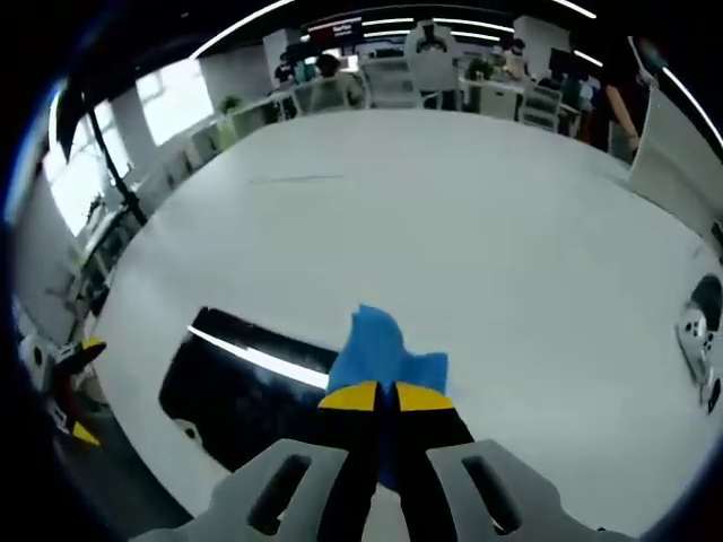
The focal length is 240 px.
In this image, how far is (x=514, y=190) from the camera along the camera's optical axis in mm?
354

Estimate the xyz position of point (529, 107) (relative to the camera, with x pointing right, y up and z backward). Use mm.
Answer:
(1705, 1886, -1730)

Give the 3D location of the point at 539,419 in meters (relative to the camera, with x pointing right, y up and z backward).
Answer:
(0.145, -0.127, -0.146)

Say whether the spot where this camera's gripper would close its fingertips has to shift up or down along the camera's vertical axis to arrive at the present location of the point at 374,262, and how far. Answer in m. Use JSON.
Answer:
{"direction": "up", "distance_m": 0.072}

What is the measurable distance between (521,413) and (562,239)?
0.258 meters

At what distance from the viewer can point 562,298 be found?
0.217 metres

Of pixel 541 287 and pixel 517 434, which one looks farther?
pixel 541 287

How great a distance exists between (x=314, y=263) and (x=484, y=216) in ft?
0.801

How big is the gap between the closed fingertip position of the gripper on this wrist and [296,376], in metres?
0.113

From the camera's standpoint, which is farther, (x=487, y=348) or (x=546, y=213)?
(x=546, y=213)

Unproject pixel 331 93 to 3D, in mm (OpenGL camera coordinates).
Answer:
(-371, 1542, -1536)

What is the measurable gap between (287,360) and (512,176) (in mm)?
483

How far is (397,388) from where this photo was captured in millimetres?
102

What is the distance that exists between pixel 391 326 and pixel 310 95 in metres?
2.166

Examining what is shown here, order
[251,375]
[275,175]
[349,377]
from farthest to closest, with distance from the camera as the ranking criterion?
1. [275,175]
2. [251,375]
3. [349,377]

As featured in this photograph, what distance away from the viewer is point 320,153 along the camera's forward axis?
524mm

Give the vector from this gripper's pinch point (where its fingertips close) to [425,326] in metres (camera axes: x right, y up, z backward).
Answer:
(0.036, 0.008, -0.093)

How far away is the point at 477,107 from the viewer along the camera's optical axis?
197.4 cm

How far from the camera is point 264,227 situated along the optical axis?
1.146 feet

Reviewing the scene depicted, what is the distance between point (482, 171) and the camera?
0.400 meters

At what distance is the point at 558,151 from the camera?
49.6 cm

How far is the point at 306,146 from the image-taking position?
0.577 meters

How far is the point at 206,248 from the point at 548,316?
513mm

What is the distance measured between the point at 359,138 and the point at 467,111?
2.456 m

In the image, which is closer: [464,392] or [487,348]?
[464,392]

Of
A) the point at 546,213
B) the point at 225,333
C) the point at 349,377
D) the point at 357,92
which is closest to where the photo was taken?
the point at 349,377

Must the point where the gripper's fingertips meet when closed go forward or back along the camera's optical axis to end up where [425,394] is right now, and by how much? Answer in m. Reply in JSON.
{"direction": "back", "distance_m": 0.031}
